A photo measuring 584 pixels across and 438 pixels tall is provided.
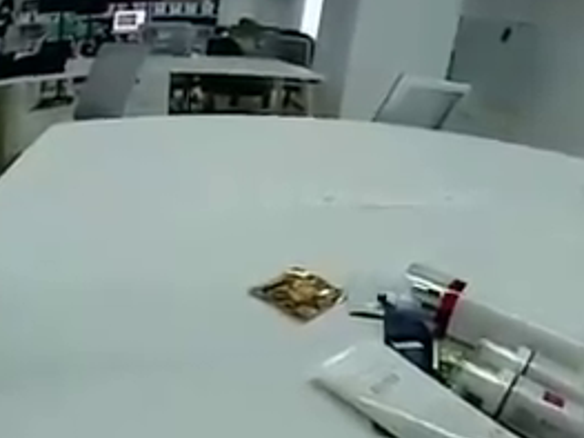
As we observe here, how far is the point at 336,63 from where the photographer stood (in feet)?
9.88

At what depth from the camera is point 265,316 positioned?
36.9cm

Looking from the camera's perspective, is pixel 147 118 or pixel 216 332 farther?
pixel 147 118

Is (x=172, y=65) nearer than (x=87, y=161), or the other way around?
(x=87, y=161)

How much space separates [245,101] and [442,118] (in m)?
2.33

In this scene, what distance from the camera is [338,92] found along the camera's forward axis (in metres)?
2.99

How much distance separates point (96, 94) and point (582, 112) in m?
2.81

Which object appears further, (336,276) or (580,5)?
(580,5)

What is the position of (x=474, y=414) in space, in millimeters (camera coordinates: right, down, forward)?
(108, 114, 246)

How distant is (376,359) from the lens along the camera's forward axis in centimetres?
30.6

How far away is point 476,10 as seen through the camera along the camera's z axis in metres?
3.48

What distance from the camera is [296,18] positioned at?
21.217ft

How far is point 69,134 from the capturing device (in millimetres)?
917

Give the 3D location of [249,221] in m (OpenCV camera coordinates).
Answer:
(-0.049, 0.002, 0.545)

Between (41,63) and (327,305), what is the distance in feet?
8.15

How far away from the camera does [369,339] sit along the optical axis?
13.86 inches

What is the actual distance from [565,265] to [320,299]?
0.36 metres

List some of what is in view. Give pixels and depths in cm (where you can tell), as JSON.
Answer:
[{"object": "gold foil sachet", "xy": [300, 296], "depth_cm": 39.9}, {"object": "red band", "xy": [451, 305]}]
